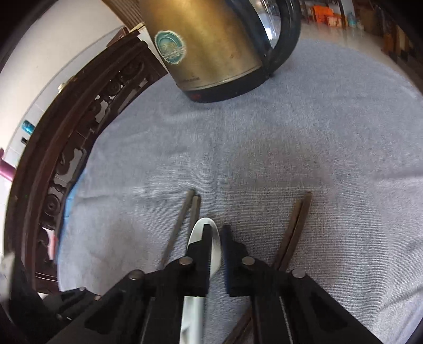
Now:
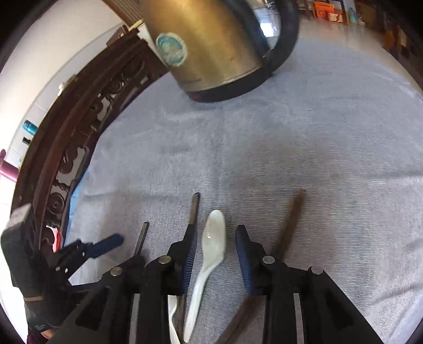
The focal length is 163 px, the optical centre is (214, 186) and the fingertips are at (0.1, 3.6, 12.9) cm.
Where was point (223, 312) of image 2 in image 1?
[221, 323]
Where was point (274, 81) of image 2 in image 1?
[275, 81]
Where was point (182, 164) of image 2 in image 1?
[179, 165]
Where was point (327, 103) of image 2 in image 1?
[331, 103]
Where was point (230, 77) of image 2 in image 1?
[230, 76]
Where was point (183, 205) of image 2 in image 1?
[179, 209]
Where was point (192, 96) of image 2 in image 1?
[191, 96]
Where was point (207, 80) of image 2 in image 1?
[207, 78]
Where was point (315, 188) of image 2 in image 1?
[321, 190]
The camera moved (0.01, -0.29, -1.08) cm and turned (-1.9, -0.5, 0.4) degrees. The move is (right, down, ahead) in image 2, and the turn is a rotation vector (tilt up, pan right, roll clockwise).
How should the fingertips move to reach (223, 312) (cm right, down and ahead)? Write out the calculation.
Same point in image 1: (221, 323)
Lens distortion: too large to triangulate
Estimated depth ≈ 11.0 cm
Right of the camera ≈ 0.8 cm
Down from the camera ≈ 10.9 cm
Offset = (right, down, depth) - fingertips = (0.8, 10.9, 11.0) - (0.1, 3.6, 12.9) = (0.7, 7.3, -1.9) cm
If I closed now, would that point be between the fingertips? no
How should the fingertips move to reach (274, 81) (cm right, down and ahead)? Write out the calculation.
Same point in image 1: (275, 81)
Lens distortion: too large to triangulate
Estimated depth ≈ 18.2 cm
Right of the camera ≈ 8.4 cm
Down from the camera ≈ -14.7 cm
Offset = (right, down, depth) - fingertips = (8.4, -14.7, 18.2) - (0.1, 3.6, 12.9) = (8.3, -18.3, 5.3) cm
If I closed now, would that point be between the fingertips? no
